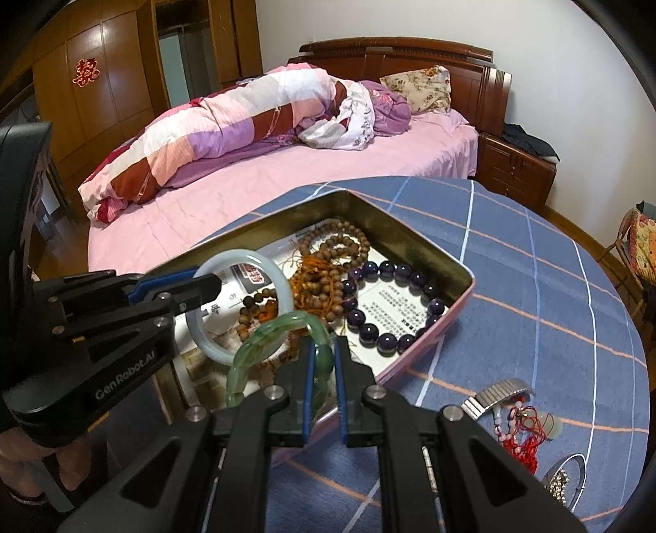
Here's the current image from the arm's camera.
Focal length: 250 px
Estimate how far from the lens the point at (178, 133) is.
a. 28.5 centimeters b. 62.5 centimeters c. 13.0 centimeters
b
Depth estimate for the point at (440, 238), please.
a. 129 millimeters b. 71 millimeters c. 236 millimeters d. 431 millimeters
c
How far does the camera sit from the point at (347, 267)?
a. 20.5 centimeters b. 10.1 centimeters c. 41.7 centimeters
a
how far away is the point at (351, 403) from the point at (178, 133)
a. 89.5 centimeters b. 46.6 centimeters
a
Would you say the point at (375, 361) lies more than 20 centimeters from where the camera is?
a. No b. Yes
a
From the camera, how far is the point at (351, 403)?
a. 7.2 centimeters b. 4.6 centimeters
a
